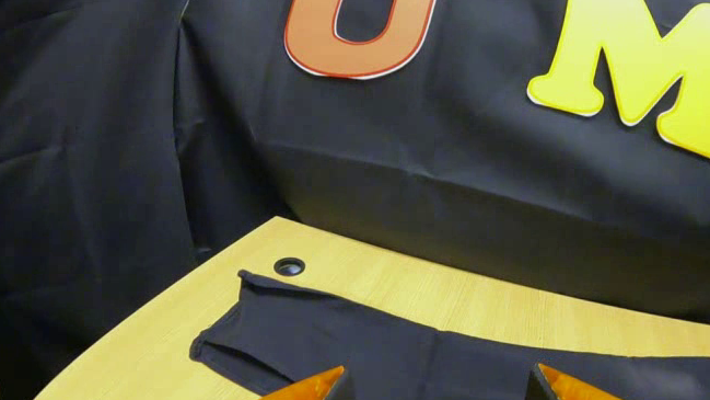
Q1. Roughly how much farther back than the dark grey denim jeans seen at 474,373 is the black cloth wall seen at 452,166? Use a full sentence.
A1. Behind the dark grey denim jeans seen at 474,373, at a greater camera distance, sits the black cloth wall seen at 452,166, by 169 millimeters.

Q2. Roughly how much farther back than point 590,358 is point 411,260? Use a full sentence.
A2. Behind point 590,358, at a greater camera distance, sits point 411,260, by 270 millimeters.

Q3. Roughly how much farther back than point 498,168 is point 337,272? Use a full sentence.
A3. Behind point 498,168, at a greater camera distance, sits point 337,272, by 96 millimeters.

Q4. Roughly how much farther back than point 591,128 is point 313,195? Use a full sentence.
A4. Behind point 591,128, at a greater camera distance, sits point 313,195, by 285 millimeters.

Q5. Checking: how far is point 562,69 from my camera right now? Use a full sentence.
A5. The z-distance from the camera to point 562,69 is 400 millimeters.

